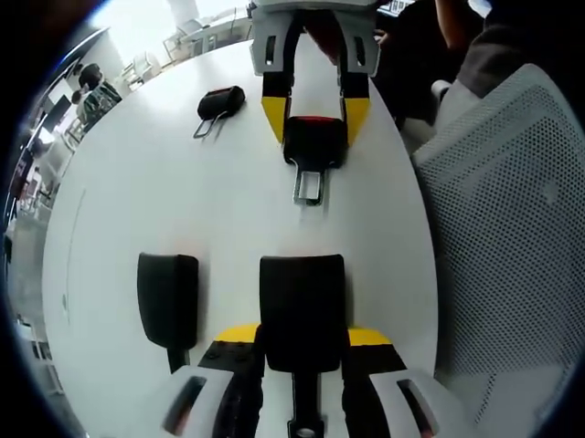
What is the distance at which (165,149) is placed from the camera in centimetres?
18.5

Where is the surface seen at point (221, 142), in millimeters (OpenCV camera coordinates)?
(-84, -95, 177)

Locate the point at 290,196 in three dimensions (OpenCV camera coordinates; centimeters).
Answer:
(-0.9, -2.9, 15.3)

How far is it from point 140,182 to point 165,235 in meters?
0.101

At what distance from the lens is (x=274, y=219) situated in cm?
14.9

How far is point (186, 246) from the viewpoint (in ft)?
0.481

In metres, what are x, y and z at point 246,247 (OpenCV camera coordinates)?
(-0.042, 0.012, 0.144)

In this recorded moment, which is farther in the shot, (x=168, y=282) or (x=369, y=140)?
(x=369, y=140)

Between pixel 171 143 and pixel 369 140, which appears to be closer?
pixel 369 140

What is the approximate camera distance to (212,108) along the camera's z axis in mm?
177

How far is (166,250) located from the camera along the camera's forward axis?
5.78 inches

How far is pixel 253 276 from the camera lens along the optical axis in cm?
13.7

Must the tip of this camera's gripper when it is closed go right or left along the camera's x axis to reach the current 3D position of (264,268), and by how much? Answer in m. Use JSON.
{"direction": "left", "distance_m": 0.024}

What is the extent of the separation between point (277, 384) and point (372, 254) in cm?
12.5

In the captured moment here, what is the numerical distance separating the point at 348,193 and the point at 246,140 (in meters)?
0.115

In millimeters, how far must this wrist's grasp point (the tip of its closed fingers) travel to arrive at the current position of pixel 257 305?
39

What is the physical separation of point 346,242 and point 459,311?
0.123m

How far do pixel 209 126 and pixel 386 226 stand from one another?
0.219 meters

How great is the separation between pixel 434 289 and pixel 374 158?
0.417ft

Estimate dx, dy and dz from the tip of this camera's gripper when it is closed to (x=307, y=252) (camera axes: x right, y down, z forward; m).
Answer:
(0.001, -0.044, 0.025)

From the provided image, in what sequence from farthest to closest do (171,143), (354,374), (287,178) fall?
1. (171,143)
2. (287,178)
3. (354,374)

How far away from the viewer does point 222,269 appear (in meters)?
0.140

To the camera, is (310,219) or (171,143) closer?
(310,219)

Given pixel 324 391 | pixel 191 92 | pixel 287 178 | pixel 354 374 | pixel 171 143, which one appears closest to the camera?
pixel 354 374

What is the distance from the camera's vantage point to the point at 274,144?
0.559 ft

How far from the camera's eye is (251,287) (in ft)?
0.443

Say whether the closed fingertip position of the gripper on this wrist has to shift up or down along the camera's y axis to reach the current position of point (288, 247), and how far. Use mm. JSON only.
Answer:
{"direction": "up", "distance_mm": 47}
